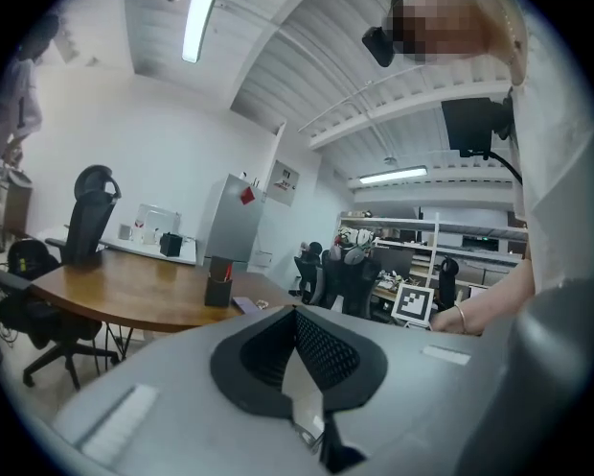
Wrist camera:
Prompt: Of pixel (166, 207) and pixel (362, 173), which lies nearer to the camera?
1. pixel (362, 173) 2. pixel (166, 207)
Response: 2. pixel (166, 207)

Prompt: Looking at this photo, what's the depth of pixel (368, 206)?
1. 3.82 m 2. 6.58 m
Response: 1. 3.82 m

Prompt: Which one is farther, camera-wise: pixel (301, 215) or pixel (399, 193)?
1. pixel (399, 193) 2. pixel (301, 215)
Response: 1. pixel (399, 193)

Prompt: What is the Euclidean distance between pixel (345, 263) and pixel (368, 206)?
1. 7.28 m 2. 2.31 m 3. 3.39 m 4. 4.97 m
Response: 3. 3.39 m

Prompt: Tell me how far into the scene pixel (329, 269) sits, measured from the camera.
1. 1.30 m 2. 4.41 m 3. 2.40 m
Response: 1. 1.30 m

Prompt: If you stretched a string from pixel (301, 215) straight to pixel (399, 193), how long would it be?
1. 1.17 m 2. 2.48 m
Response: 2. 2.48 m

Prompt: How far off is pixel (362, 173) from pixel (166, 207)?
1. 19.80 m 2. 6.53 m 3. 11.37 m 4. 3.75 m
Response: 4. 3.75 m

